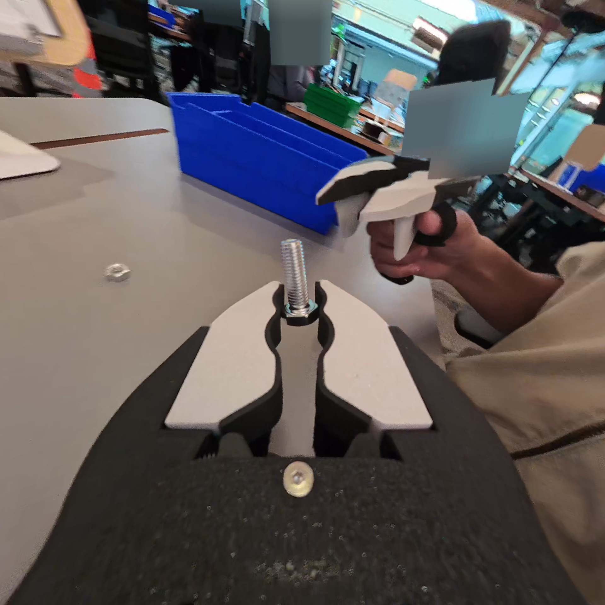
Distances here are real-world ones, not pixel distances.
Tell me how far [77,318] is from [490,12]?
7.837 metres

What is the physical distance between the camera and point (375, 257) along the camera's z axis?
270 mm

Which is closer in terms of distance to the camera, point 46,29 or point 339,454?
point 339,454

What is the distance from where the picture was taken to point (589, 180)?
1.755 meters

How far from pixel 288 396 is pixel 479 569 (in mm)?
172

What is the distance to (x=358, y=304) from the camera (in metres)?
0.107

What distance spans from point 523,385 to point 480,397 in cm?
4.6

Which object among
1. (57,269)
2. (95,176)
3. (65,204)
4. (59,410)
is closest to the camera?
(59,410)

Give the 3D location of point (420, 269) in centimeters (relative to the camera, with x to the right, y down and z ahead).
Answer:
(12.7, -3.5, 27.2)

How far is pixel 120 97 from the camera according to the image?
7.725ft

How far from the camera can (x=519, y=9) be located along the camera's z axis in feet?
14.317

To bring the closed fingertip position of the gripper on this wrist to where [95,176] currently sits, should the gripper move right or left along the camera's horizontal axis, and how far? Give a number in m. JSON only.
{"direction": "left", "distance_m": 0.272}

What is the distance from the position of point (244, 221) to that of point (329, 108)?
1506 millimetres

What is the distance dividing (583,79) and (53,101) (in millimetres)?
6888

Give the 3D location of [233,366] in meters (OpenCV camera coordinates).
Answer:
(-0.021, 0.020, 0.078)

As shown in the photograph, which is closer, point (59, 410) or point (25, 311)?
point (59, 410)

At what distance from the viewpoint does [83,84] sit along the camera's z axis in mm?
1297

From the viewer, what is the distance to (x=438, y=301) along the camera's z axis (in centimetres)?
184.9

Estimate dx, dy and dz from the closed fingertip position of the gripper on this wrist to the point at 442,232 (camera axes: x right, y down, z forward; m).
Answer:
(0.113, -0.047, 0.060)

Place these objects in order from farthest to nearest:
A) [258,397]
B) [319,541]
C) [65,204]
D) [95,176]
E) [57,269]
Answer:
[95,176] → [65,204] → [57,269] → [258,397] → [319,541]

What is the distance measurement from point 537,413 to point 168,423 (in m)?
0.332

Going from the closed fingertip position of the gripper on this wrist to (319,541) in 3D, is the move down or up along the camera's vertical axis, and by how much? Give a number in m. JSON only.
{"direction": "down", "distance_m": 0.048}

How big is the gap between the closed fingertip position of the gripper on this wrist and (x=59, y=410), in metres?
0.163

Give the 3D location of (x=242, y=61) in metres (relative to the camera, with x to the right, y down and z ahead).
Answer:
(-0.744, -2.968, 3.131)

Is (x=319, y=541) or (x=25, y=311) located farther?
(x=25, y=311)

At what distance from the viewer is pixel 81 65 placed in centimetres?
124.2

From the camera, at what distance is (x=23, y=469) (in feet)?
0.427
